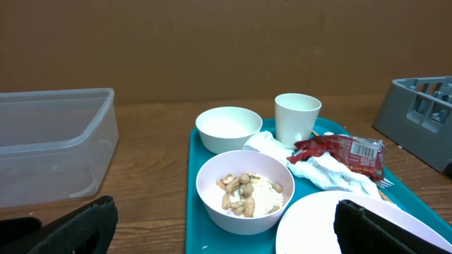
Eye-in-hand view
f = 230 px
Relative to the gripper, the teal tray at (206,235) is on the left.
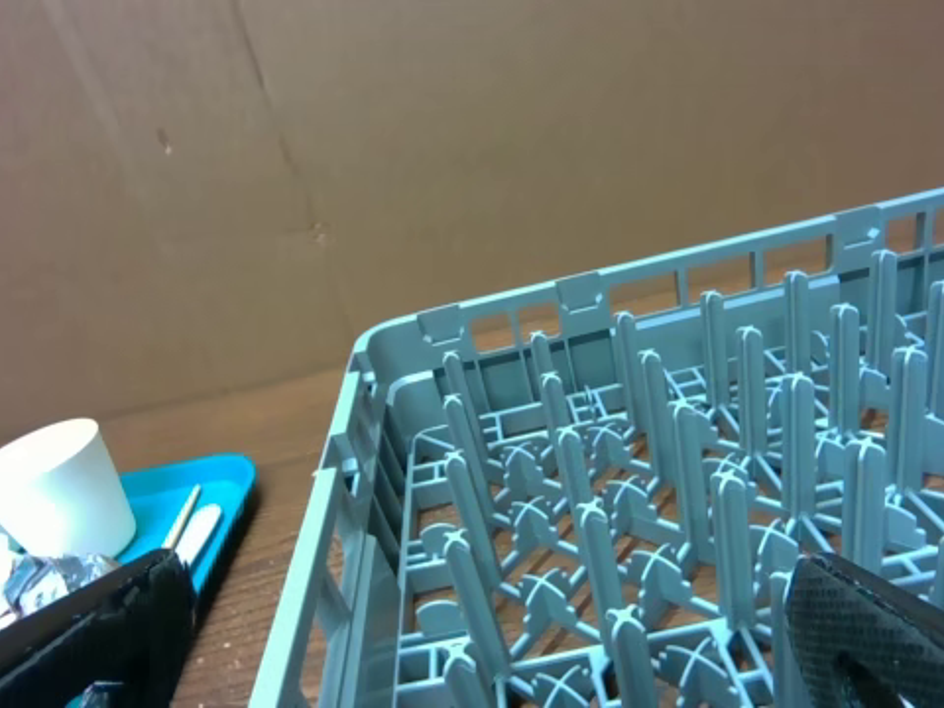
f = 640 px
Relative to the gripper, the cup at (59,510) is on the left.
